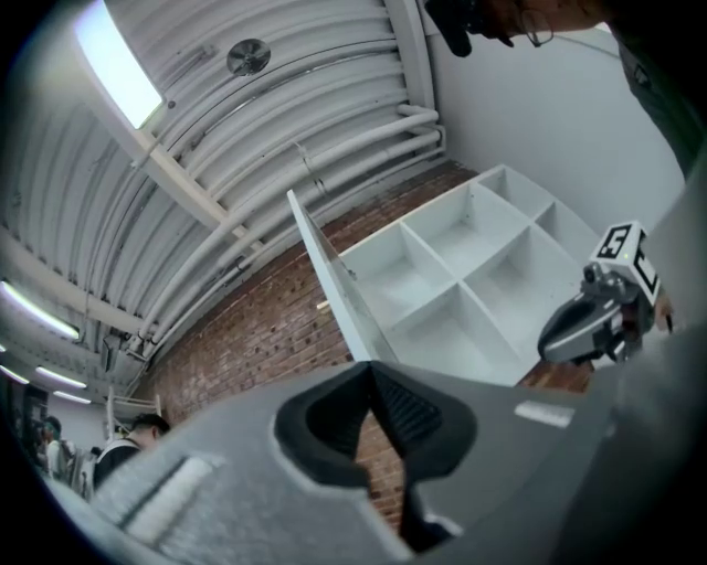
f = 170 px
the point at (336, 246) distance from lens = 110.0cm
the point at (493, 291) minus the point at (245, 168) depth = -34.0cm
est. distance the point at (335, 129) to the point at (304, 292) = 125.7cm
